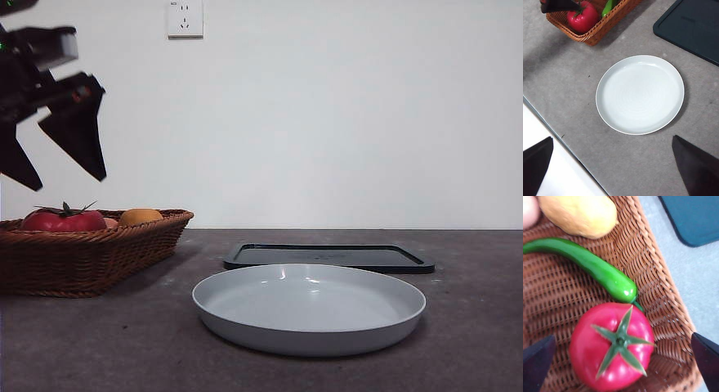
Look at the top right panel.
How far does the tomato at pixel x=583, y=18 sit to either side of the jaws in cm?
Left by 7.6 cm
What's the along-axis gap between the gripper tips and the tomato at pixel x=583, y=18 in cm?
41.5 cm
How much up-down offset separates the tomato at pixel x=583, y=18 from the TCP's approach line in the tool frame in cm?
Up by 9.0 cm
